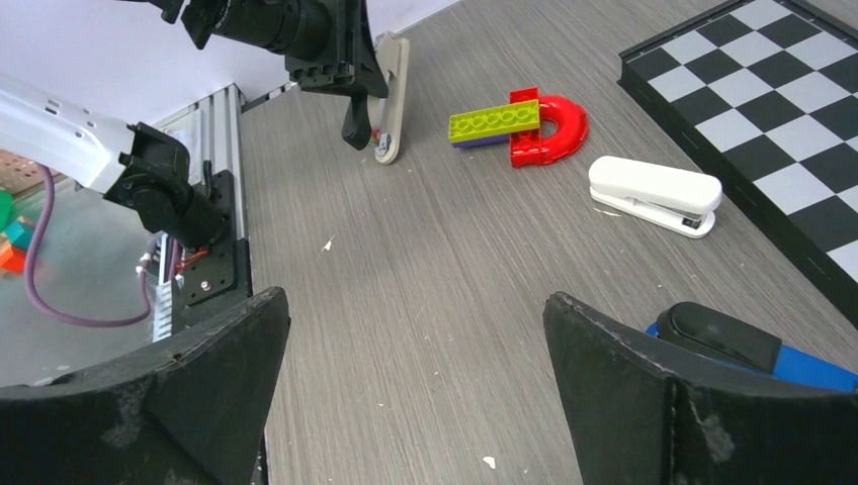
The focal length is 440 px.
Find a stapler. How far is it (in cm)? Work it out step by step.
Position in the image: (671, 196)
Endpoints: (589, 174), (713, 210)
Span in pixels = √((713 − 589)² + (210 − 174)²) = 129 px
True span ≈ 10.1 cm
Depth = focal length × true span / span in pixels = 440 × 10.1 / 129 = 34.4 cm
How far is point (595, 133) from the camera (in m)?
0.45
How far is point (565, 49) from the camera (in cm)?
52.7
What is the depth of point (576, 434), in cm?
12.0
